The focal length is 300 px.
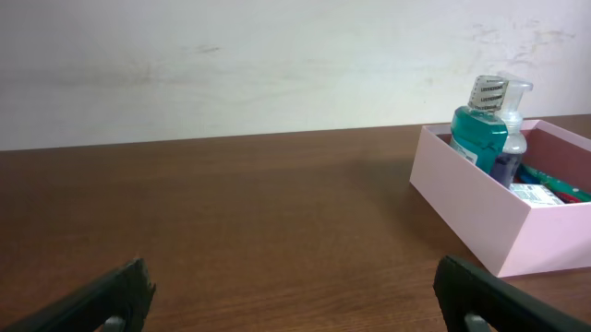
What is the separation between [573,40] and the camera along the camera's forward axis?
652 mm

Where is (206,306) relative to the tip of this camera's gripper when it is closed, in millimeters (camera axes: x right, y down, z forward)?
(-84, 97, 184)

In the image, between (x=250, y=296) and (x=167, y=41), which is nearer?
(x=250, y=296)

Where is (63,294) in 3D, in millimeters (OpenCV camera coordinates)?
(-228, 125, 289)

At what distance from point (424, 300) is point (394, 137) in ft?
1.285

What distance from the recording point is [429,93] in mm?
657

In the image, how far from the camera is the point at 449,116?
27.38 inches

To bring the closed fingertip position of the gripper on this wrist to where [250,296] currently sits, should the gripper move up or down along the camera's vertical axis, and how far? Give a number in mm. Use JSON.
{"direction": "down", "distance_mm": 92}

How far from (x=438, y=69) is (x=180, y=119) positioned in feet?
1.787

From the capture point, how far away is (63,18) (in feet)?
1.586

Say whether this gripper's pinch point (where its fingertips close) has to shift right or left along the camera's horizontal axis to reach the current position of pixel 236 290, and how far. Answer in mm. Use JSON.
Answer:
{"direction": "left", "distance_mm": 59}

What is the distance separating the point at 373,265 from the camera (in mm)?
324

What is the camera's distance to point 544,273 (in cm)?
31.4

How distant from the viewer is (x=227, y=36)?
0.536 metres

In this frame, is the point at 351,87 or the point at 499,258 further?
the point at 351,87

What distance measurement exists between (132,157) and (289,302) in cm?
41.6

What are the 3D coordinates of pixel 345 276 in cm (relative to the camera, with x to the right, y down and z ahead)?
(5.1, 11.4, 31.1)

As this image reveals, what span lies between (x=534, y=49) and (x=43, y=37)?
0.951m

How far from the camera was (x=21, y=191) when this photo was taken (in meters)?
0.442

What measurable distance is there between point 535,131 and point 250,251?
45.4 centimetres

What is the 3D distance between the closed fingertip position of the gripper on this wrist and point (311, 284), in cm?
22.3

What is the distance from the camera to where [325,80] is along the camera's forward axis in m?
0.605

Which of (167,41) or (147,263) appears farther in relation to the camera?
(167,41)

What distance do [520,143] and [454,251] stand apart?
0.151 m

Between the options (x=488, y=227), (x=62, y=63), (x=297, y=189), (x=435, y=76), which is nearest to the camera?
(x=488, y=227)

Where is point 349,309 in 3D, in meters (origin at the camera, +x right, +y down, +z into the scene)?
(0.049, 0.133, 0.278)

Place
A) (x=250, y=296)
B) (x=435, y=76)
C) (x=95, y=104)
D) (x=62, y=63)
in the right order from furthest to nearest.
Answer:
(x=435, y=76), (x=95, y=104), (x=62, y=63), (x=250, y=296)
